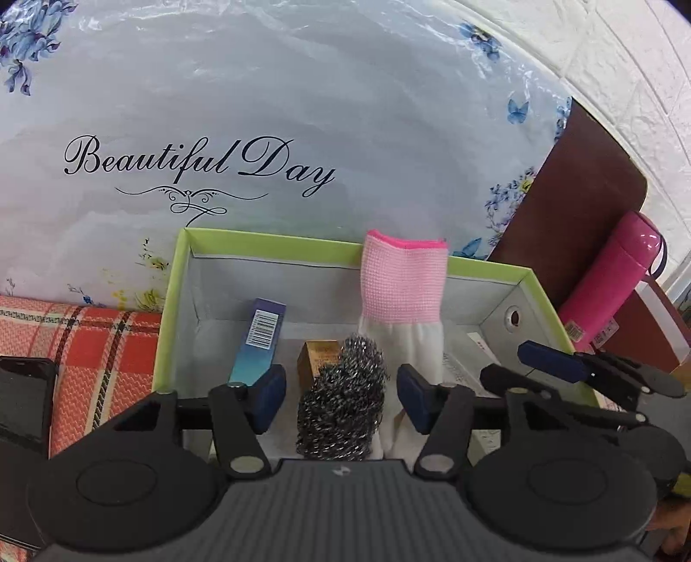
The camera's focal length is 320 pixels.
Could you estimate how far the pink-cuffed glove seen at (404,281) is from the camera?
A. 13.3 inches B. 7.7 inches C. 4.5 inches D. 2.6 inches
B
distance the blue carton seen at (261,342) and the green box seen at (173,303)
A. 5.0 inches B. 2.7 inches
B
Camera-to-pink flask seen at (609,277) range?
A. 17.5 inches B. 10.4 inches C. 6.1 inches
B
